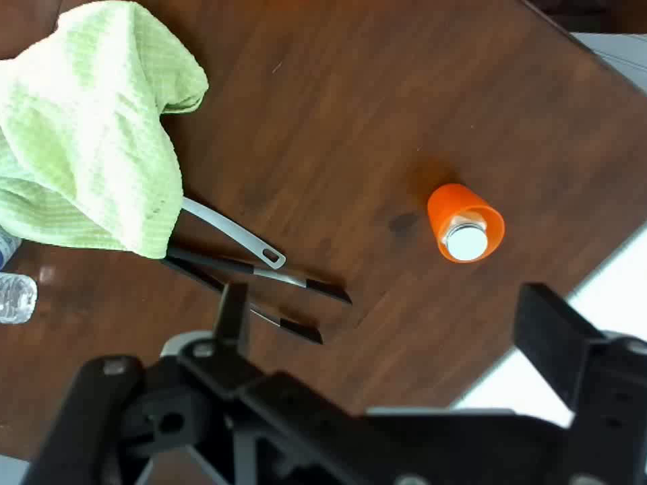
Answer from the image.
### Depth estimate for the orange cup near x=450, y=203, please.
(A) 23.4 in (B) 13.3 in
(A)

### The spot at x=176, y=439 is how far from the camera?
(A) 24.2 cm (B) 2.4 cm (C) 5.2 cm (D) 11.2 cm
(D)

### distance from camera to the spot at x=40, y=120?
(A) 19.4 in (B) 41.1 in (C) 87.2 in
(A)

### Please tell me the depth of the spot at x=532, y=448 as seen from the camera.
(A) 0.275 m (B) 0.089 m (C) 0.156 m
(B)

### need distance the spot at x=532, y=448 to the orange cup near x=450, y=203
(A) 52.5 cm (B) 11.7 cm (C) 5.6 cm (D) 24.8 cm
(A)

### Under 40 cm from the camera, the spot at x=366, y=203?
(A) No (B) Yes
(A)

